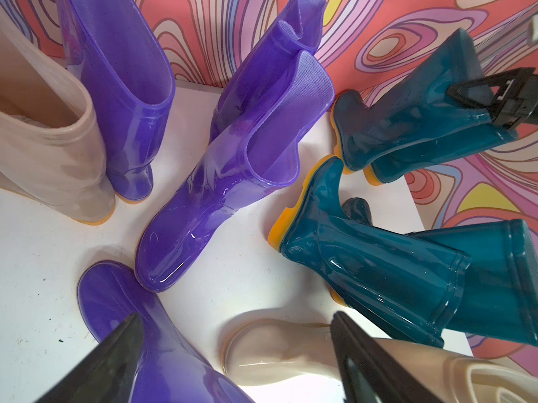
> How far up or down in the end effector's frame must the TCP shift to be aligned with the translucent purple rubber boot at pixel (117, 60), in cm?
Up: 9.7 cm.
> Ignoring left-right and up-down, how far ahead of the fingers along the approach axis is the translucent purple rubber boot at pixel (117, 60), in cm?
Approximately 11.8 cm.
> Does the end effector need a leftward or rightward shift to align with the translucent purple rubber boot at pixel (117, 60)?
Left.
